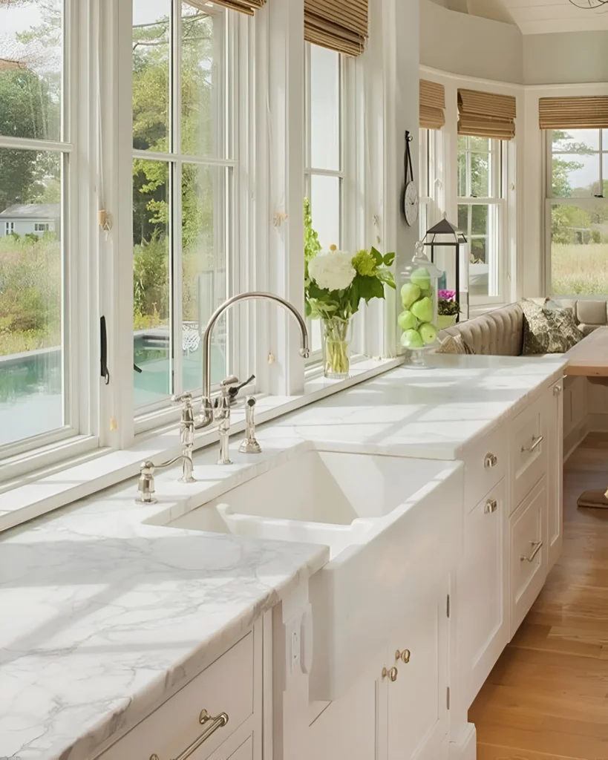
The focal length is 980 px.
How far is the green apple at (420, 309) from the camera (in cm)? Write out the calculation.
Endpoints: (424, 297), (424, 322)
Real size ≈ 9.7 cm
Apparent size = 322 - 297 = 25 px
Depth = focal length * real size / apparent size = 980 * 9.7 / 25 = 380.2 cm
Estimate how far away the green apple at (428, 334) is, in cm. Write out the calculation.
Endpoints: (426, 322), (426, 345)
Real size ≈ 8.8 cm
Apparent size = 345 - 322 = 23 px
Depth = focal length * real size / apparent size = 980 * 8.8 / 23 = 375.0 cm
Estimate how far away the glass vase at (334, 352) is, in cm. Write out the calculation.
Endpoints: (336, 316), (336, 379)
Real size ≈ 21.4 cm
Apparent size = 379 - 316 = 63 px
Depth = focal length * real size / apparent size = 980 * 21.4 / 63 = 332.9 cm
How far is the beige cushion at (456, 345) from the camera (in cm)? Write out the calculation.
Endpoints: (436, 351), (472, 351)
Real size ≈ 17.7 cm
Apparent size = 472 - 436 = 36 px
Depth = focal length * real size / apparent size = 980 * 17.7 / 36 = 481.8 cm
